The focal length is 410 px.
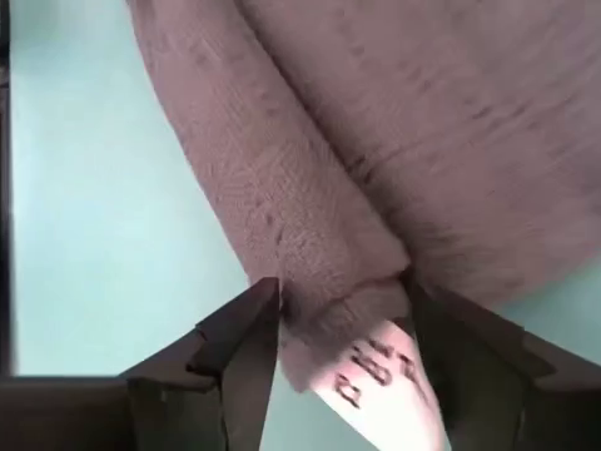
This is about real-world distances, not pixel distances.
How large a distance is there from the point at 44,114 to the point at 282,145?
202 mm

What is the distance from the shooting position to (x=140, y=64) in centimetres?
20.9

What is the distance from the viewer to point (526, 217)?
11.4 centimetres

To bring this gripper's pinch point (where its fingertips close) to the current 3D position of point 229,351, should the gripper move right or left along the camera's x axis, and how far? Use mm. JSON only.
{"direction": "left", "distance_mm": 23}

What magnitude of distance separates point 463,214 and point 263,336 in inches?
2.90

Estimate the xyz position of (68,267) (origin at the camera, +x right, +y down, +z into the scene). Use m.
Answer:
(-0.136, 0.025, 0.237)

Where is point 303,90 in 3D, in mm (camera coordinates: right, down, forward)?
(1, -52, 156)

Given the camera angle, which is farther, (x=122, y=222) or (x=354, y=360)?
(x=122, y=222)

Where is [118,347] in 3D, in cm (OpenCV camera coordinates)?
(-9.6, 6.4, 21.3)

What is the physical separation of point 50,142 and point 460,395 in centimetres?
26.7

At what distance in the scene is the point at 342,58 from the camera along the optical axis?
0.148 meters

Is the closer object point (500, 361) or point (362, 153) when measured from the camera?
point (500, 361)

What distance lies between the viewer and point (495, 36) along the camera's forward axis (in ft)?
0.399

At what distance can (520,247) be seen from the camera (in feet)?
0.375

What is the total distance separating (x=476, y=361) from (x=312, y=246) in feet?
0.189

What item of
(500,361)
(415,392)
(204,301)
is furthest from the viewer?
(204,301)

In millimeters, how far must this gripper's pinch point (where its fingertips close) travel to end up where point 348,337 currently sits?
12

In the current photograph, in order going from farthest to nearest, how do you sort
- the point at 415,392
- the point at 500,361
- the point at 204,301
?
the point at 204,301 → the point at 415,392 → the point at 500,361

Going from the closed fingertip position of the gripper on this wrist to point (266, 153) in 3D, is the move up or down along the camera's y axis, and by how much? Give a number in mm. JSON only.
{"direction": "up", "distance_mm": 43}

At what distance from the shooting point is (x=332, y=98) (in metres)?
0.150

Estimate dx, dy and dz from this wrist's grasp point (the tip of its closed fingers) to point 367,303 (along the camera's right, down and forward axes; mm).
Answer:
(7, 3, 2)

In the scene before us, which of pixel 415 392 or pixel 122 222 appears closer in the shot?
pixel 415 392

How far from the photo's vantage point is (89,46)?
0.233 meters

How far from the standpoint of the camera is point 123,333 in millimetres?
211

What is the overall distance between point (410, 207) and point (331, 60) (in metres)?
0.063

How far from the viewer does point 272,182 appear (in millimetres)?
131
